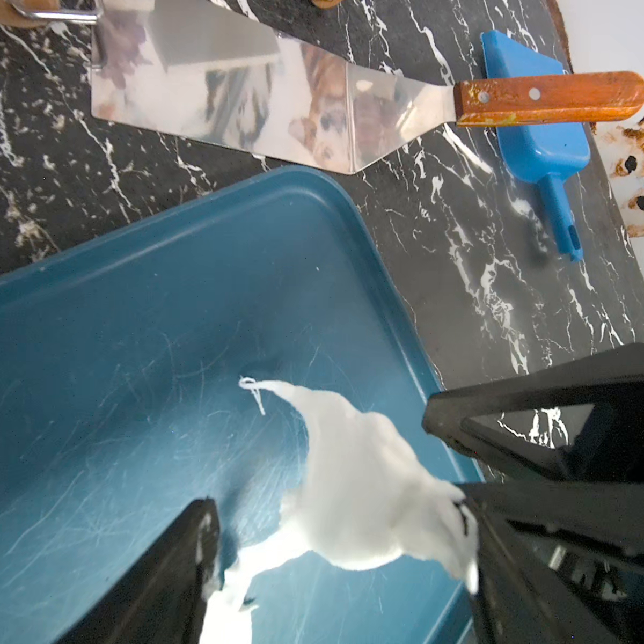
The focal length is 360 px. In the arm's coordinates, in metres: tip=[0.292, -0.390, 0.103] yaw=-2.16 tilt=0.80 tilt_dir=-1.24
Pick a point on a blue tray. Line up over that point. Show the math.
Blue tray: pixel (46, 410)
Where the gripper would land: (245, 456)
Offset right in the image ≈ -0.073 m
Offset up in the image ≈ 0.022 m
Image right, in the arm's axes = (cos(yaw), sin(yaw)) = (cos(-2.16), sin(-2.16)) = (-0.556, -0.831)
Image up, in the arm's axes = (-sin(yaw), cos(yaw)) = (0.831, -0.556)
Move = offset right × image right + offset up × image up = -0.073 × (-0.556, -0.831) + 0.022 × (0.831, -0.556) = (0.059, 0.048) m
Goal = tip + move = (0.292, -0.390) + (0.059, 0.048) = (0.351, -0.342) m
Length of the move = √(0.059² + 0.048²) = 0.076 m
Lined up before the move (within 0.02 m)? 0.076 ≥ 0.02, so no
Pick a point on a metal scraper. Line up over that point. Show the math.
Metal scraper: pixel (199, 74)
Where the gripper would land: (245, 456)
Offset right in the image ≈ -0.027 m
Offset up in the image ≈ 0.170 m
Image right, in the arm's axes = (cos(yaw), sin(yaw)) = (cos(-2.16), sin(-2.16)) = (-0.556, -0.831)
Image up, in the arm's axes = (-sin(yaw), cos(yaw)) = (0.831, -0.556)
Move = offset right × image right + offset up × image up = -0.027 × (-0.556, -0.831) + 0.170 × (0.831, -0.556) = (0.156, -0.072) m
Goal = tip + move = (0.292, -0.390) + (0.156, -0.072) = (0.448, -0.462) m
Length of the move = √(0.156² + (-0.072)²) = 0.172 m
Lined up before the move (within 0.02 m)? 0.172 ≥ 0.02, so no
